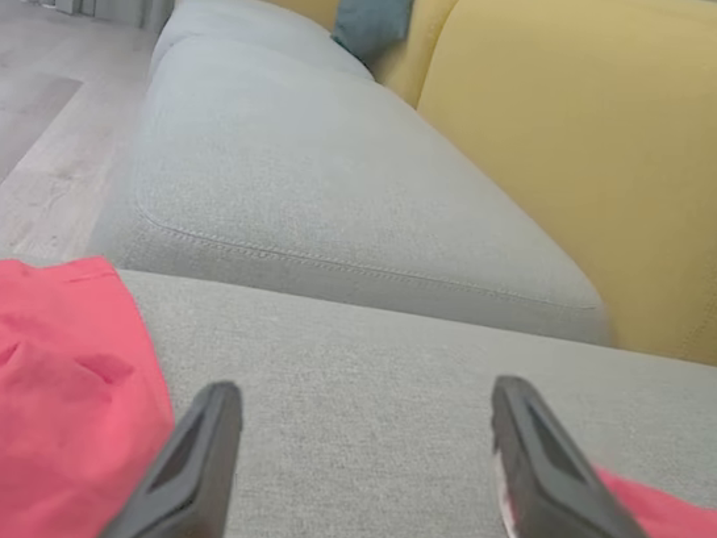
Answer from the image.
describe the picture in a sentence A gripper's two fingers point towards a sofa with grey seats and a yellow back, with pinkish-red fabric at the lower left and lower right.
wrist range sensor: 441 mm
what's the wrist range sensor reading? 441 mm
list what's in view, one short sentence Grey seat cushions, yellow back cushions, a blue-grey pillow, pinkish-red fabric, two gripper fingers and some pale flooring.
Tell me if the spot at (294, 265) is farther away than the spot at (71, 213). no
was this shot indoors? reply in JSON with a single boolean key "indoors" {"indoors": true}
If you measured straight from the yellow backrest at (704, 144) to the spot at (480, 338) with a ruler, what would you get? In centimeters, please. 42.9
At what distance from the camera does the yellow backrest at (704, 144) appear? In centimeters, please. 71.6
